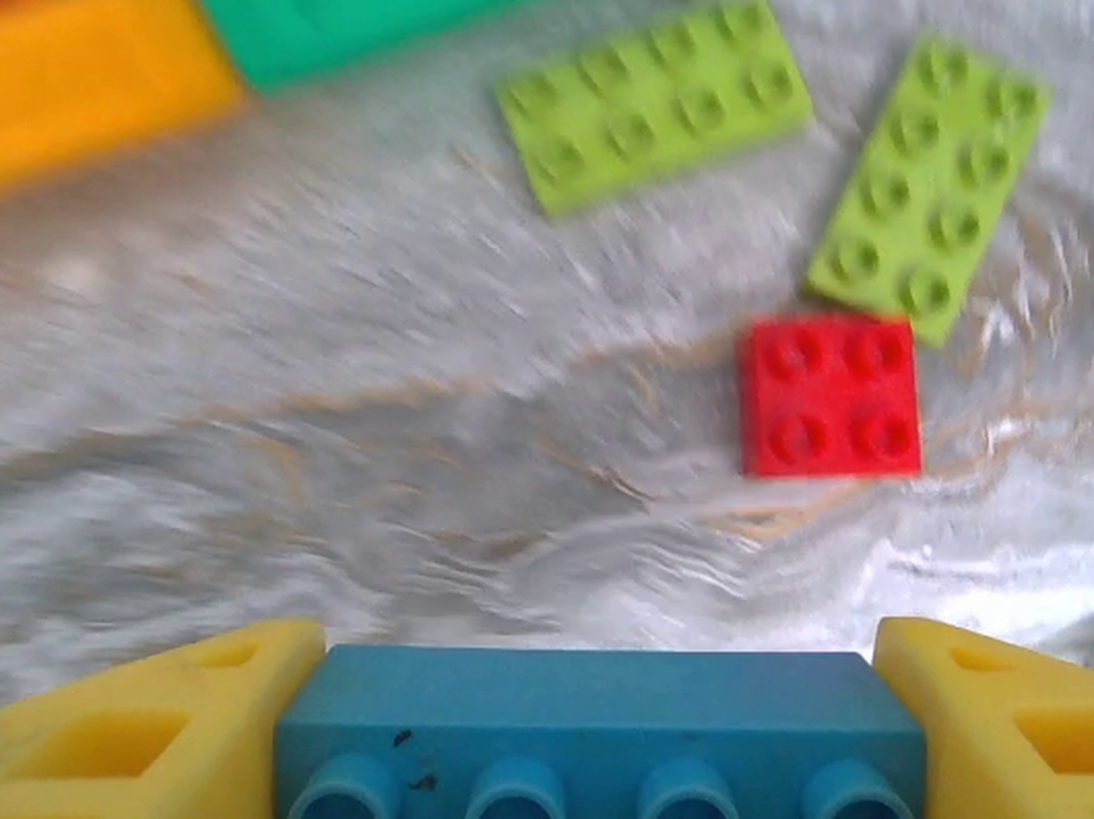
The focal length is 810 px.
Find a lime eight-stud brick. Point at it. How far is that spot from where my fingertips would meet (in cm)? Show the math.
Where the fingertips would meet: pixel (597, 668), depth ≈ 9.3 cm
Lime eight-stud brick: pixel (651, 104), depth ≈ 17.7 cm
Forward = object depth - fingertip depth = 17.7 - 9.3 = 8.4 cm
Right of the fingertips ≈ 1.3 cm
Down from the fingertips ≈ -9.2 cm
Total distance = √(forward² + right² + down²) = √(8.4² + 1.3² + (-9.2)²) = 12.5 cm
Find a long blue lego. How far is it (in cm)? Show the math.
Position in the image: (413, 754)
Opposite edges: (275, 751), (923, 751)
Size in pixels = 923 - 275 = 648 px
Physical size ≈ 5.7 cm
Distance = focal length × physical size / size in pixels = 810 × 5.7 / 648 = 7.1 cm
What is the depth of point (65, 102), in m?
0.15
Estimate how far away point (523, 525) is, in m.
0.17
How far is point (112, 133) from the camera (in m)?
0.15
